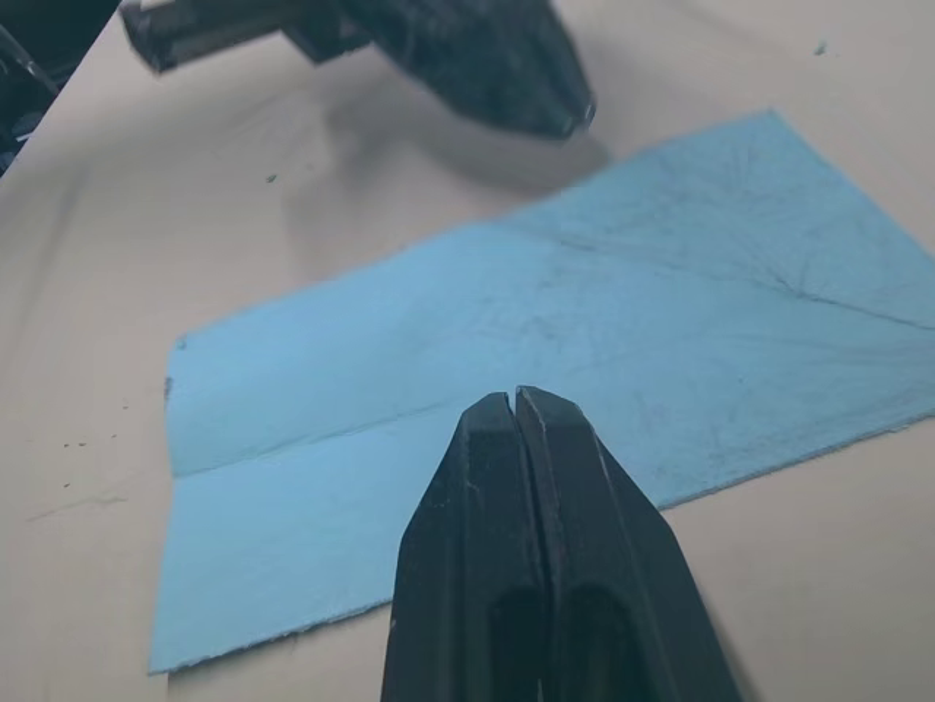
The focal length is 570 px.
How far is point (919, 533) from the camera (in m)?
0.086
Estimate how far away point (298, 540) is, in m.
0.105
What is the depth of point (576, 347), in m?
0.118
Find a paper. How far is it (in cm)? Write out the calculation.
Pixel: (728, 307)
Opposite edges: (174, 493), (912, 241)
Span in pixels = √((912 − 174)² + (493 − 241)²) = 780 px
Actual span ≈ 16.1 cm
Depth = focal length × actual span ÷ span in pixels = 570 × 16.1 ÷ 780 = 11.8 cm
